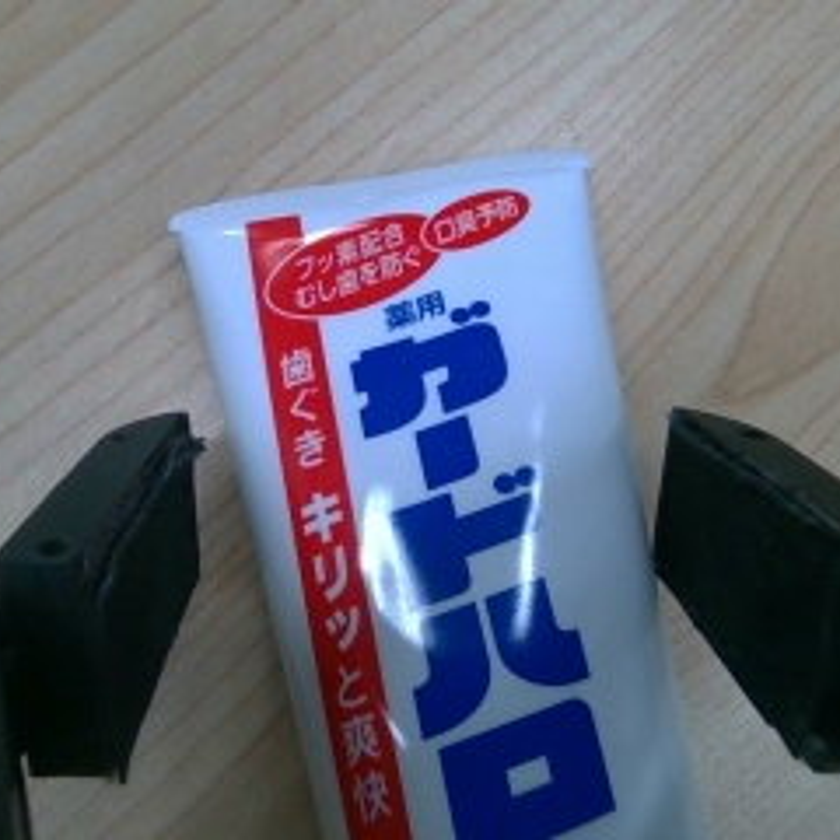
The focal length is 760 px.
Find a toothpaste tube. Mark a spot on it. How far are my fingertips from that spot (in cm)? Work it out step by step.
Where the fingertips would meet: pixel (419, 463), depth ≈ 11.2 cm
Toothpaste tube: pixel (397, 292), depth ≈ 9.9 cm
Forward = object depth − fingertip depth = 9.9 − 11.2 = -1.3 cm
Right of the fingertips ≈ -0.4 cm
Down from the fingertips ≈ -2.3 cm
Distance = √(forward² + right² + down²) = √((-1.3)² + (-0.4)² + (-2.3)²) = 2.7 cm
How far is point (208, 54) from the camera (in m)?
0.120
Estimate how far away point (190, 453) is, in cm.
8.9
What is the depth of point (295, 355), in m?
0.097
